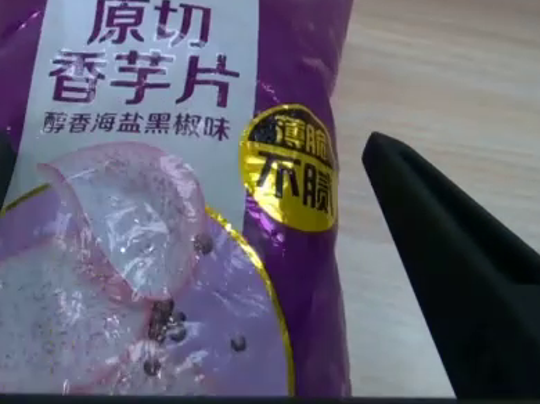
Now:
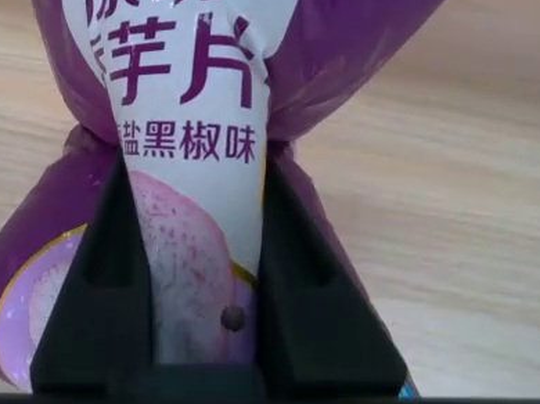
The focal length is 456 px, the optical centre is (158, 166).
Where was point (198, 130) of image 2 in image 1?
moved
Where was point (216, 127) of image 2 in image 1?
moved
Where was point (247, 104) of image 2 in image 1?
moved
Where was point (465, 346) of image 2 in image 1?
hidden
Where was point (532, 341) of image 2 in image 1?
hidden
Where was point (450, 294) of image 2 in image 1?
hidden
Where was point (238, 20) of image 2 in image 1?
moved
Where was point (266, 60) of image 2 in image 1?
moved
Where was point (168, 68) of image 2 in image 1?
moved
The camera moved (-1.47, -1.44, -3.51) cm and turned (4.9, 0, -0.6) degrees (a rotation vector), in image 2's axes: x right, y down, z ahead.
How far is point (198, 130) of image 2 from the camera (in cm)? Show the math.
In image 1: it moved, so can't triangulate
Depth ≈ 7.9 cm
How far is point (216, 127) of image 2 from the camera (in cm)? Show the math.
In image 1: it moved, so can't triangulate
Depth ≈ 7.9 cm
